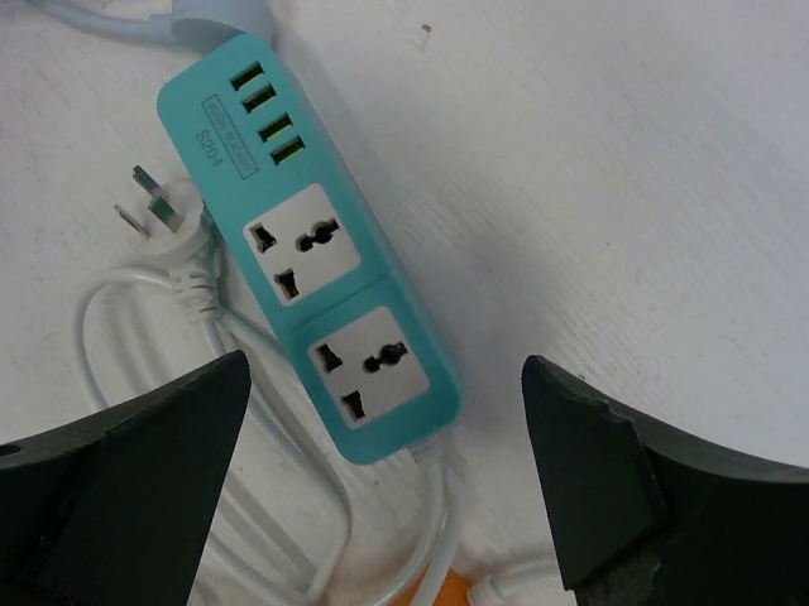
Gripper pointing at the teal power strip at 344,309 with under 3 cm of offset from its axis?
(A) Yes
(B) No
(A)
